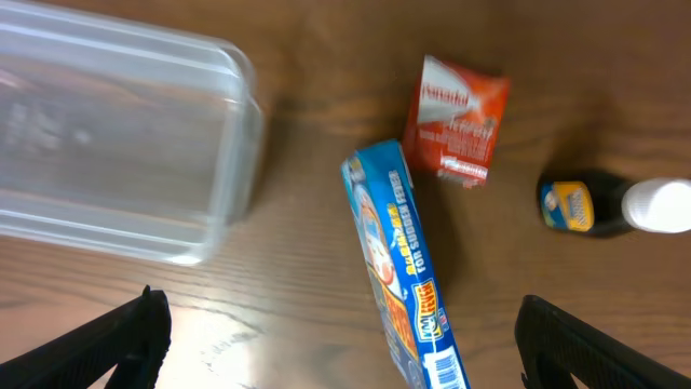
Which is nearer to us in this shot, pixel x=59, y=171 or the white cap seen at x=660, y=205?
white cap seen at x=660, y=205
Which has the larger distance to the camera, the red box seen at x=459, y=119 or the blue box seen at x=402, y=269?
red box
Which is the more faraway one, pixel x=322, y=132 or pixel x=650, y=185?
pixel x=322, y=132
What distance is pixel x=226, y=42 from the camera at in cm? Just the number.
29.9
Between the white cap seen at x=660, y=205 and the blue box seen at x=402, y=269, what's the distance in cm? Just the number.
14.8
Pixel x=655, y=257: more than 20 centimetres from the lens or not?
yes
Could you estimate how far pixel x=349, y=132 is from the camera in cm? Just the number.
30.1
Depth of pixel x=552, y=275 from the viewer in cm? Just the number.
30.3
